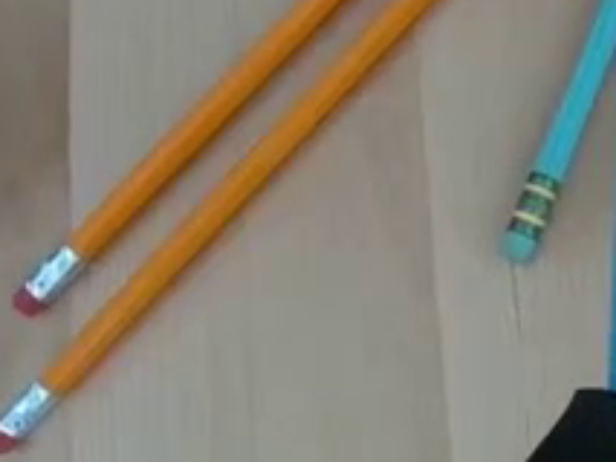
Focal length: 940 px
Query: What's the z-distance of point (449,12) from the camera in inches?
Result: 9 inches.
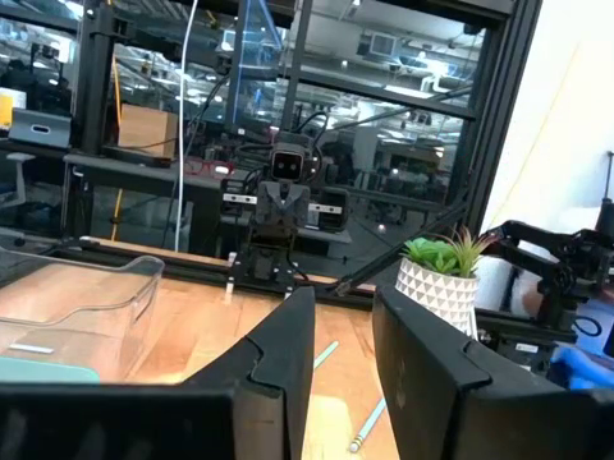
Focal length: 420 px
Query: What's the z-distance of point (425,54) from the camera in inches?
Result: 141 inches.
